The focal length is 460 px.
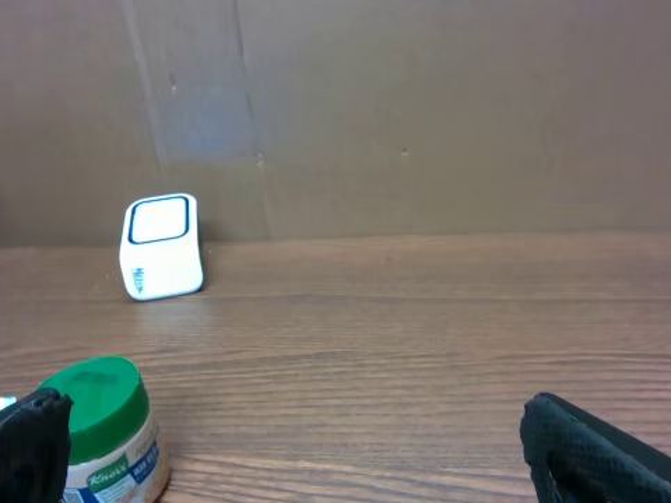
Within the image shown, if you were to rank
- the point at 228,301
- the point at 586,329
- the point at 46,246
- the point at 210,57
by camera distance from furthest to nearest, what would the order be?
the point at 46,246 → the point at 210,57 → the point at 228,301 → the point at 586,329

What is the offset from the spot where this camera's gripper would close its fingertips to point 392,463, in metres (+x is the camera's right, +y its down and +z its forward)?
(0.043, 0.106, 0.207)

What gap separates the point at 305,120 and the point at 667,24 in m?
0.405

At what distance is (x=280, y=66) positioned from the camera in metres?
0.554

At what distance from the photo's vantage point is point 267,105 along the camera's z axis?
577mm

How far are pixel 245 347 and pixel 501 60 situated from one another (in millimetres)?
426

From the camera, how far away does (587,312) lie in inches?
17.37

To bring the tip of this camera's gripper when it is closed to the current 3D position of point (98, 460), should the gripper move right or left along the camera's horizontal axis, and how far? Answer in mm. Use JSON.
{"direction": "left", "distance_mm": 125}

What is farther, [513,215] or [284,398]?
[513,215]

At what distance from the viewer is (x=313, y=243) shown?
2.074 feet

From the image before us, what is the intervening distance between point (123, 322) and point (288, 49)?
0.372 m

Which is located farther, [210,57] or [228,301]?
[210,57]

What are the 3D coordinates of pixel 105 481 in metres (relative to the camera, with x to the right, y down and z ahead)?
(-0.131, 0.131, 0.249)

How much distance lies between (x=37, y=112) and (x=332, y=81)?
42.4cm

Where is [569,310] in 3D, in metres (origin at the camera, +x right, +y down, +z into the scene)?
(0.223, 0.057, 0.445)

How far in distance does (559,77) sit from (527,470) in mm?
434

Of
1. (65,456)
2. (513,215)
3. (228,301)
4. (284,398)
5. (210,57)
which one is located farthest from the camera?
(513,215)

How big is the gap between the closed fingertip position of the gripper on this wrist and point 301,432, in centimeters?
25.5

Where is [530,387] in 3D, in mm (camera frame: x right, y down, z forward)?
(150, 105, 358)

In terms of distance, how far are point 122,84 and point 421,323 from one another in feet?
1.605

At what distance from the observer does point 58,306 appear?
1.710 ft

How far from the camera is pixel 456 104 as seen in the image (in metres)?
0.554

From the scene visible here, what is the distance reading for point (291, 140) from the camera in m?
0.593

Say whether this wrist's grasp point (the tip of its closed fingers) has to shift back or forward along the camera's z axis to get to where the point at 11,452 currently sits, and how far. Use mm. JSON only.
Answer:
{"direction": "back", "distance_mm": 21}

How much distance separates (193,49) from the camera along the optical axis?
55.6cm

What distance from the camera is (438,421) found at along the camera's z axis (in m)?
0.332

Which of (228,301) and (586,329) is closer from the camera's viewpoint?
(586,329)
